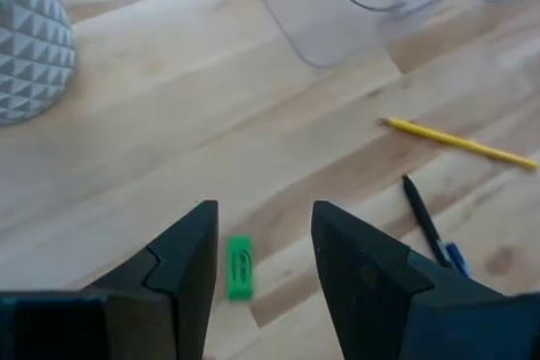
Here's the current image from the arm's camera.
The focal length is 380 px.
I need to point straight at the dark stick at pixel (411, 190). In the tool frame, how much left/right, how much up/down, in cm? Right: 14.7 cm / down: 9.1 cm
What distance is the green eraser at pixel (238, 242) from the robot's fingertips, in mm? Roughly 201 mm
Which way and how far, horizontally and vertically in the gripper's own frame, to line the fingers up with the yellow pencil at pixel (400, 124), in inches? Right: 5.7 in / down: 1.5 in
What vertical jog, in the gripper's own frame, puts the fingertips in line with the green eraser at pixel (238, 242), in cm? Down: 11.5 cm
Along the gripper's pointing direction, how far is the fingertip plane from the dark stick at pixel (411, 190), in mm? Roughly 212 mm
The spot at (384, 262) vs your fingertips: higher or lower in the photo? Lower
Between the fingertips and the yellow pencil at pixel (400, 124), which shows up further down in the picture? The fingertips
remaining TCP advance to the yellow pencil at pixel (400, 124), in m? Roughly 0.250 m
